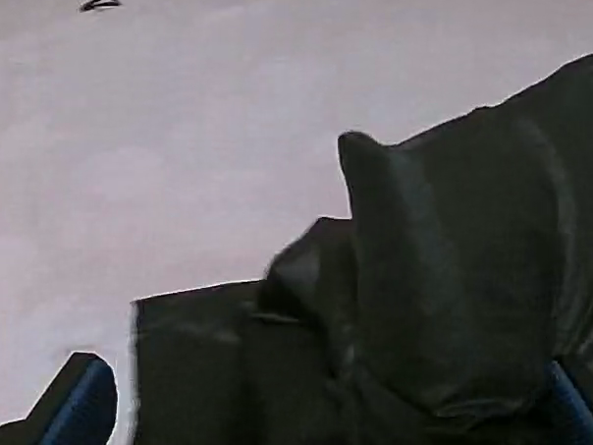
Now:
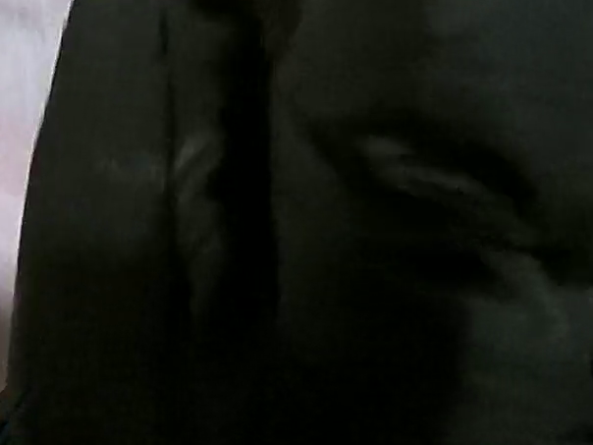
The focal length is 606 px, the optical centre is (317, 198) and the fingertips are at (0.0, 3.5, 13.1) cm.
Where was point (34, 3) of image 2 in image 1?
[99, 342]
